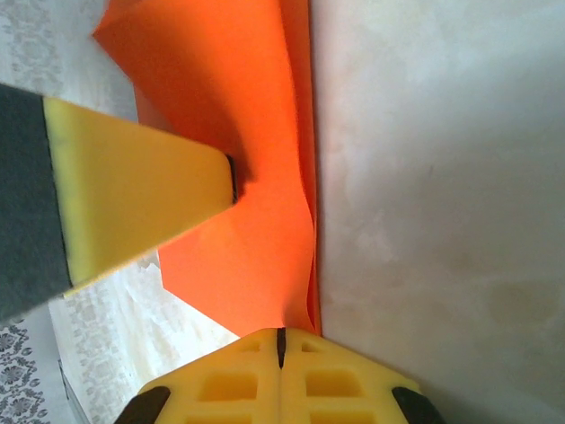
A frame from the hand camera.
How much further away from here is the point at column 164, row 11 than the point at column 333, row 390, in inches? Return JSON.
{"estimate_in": 1.0}
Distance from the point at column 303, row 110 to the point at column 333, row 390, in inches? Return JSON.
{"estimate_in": 2.3}
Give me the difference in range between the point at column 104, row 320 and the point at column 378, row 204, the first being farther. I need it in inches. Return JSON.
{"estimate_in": 8.1}
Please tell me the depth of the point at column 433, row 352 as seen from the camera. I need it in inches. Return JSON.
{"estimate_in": 2.5}
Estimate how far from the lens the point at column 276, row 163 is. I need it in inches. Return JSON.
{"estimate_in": 3.2}
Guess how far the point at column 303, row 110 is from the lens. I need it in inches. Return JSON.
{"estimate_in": 2.9}
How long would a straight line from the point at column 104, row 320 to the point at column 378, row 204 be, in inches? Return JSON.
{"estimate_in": 10.7}
